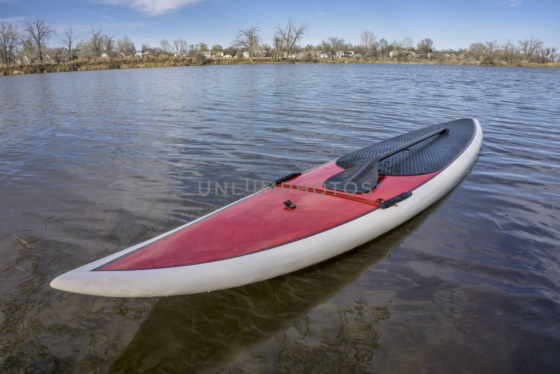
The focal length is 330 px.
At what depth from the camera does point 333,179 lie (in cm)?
307

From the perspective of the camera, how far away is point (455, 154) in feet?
13.3

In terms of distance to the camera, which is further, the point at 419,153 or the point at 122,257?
the point at 419,153

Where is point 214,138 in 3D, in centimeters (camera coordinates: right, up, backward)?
(-121, 90, -618)

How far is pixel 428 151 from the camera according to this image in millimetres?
4056

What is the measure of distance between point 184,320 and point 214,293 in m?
0.27

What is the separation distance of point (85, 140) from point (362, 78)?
1670 centimetres

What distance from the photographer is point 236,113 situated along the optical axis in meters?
8.66

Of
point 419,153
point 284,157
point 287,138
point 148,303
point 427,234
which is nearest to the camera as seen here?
point 148,303

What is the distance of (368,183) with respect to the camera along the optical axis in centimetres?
299

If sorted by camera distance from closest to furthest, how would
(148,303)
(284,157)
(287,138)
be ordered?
(148,303), (284,157), (287,138)

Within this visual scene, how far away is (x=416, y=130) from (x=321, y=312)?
12.0 ft

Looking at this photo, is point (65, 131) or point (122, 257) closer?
point (122, 257)

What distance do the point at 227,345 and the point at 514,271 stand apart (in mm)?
2129

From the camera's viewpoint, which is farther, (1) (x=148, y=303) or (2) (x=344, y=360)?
(1) (x=148, y=303)

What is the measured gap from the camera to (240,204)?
2.74 metres

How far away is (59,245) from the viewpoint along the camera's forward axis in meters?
2.77

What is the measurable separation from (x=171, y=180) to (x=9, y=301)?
2.17 meters

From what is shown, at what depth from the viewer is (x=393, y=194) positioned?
117 inches

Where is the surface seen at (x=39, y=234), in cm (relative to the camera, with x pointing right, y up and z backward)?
(-209, -41, -294)

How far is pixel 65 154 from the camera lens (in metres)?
5.32

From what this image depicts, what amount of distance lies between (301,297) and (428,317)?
2.63 ft

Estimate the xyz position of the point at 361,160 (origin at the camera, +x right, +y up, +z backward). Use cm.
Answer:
(89, 29, -364)
